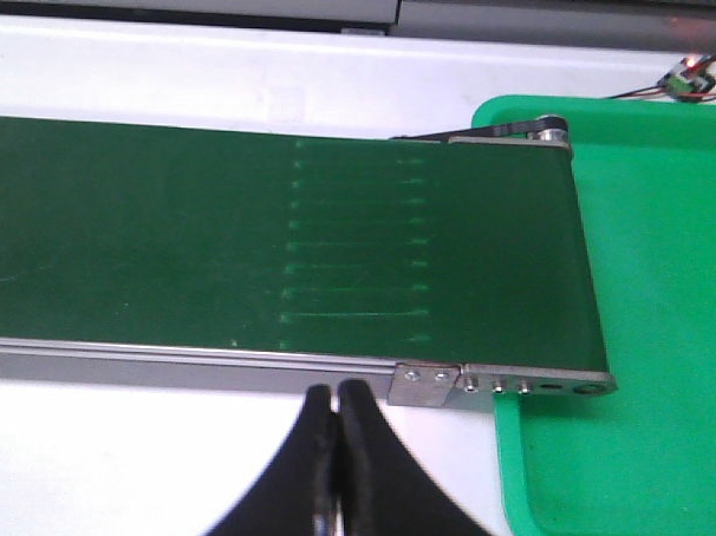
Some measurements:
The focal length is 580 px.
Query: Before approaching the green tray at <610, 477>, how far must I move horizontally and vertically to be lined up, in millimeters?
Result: 156 millimetres to the right, 161 millimetres down
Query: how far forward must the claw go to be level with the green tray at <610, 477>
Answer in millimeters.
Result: approximately 179 millimetres
